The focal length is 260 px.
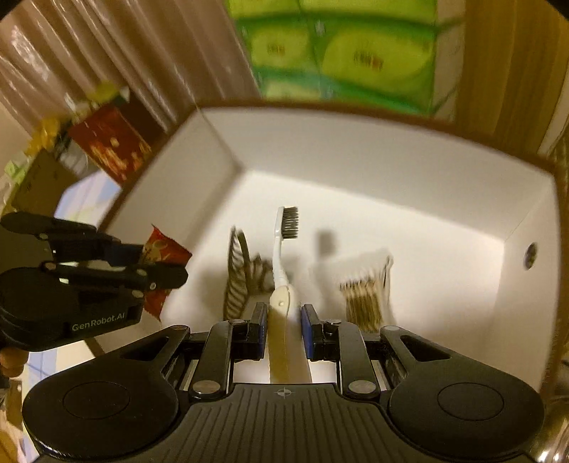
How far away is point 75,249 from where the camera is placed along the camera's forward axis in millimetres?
150

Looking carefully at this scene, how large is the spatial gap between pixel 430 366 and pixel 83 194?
2.181 ft

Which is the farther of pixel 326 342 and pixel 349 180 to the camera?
pixel 349 180

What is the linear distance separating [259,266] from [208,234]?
9.6 cm

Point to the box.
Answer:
(526, 320)

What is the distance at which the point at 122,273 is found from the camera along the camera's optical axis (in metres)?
0.136

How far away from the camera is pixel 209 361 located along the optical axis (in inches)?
2.69

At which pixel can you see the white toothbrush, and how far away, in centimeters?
[283, 308], 13.8 centimeters

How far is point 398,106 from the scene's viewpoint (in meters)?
0.206

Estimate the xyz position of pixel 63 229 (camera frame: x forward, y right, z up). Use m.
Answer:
(0.147, -0.163, 0.013)

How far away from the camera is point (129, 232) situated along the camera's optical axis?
232mm

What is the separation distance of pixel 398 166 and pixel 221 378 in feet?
0.671

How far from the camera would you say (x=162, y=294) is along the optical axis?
0.609ft

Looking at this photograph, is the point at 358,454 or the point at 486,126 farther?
the point at 486,126

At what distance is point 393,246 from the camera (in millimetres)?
234

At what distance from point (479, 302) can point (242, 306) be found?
0.709ft

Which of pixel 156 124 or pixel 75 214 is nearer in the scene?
pixel 156 124

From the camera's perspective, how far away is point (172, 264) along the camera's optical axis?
0.182m

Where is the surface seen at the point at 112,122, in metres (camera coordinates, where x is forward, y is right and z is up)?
(0.276, -0.232, 0.168)
